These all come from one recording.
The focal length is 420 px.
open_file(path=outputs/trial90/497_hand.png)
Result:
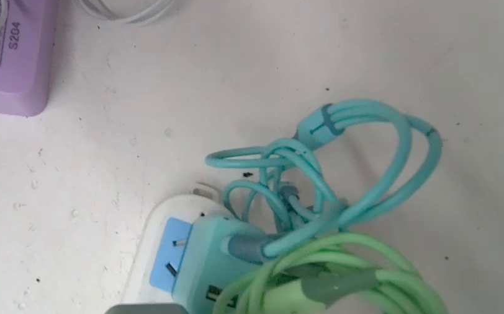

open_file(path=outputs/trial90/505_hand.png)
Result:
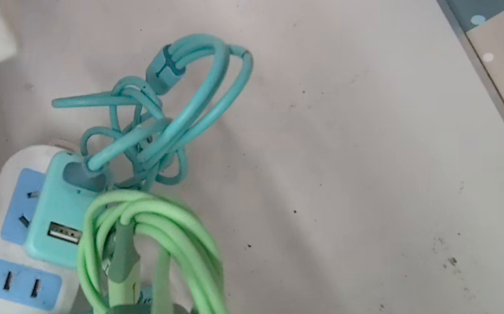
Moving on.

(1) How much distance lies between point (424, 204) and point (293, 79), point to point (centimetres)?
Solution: 13.2
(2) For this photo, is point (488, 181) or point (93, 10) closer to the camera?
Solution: point (93, 10)
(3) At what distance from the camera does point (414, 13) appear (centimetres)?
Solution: 37.8
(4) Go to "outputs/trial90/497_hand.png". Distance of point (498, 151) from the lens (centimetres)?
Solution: 30.4
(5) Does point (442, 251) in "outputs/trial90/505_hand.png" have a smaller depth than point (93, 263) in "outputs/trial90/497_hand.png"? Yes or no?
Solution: no
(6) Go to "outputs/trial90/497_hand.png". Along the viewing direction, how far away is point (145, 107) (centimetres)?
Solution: 24.4
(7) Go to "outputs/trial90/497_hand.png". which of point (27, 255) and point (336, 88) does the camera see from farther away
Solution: point (336, 88)
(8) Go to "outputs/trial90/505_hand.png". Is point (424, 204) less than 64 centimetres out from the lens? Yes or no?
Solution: yes
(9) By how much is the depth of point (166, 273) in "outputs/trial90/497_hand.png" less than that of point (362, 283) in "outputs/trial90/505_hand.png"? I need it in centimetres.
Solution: 10.1
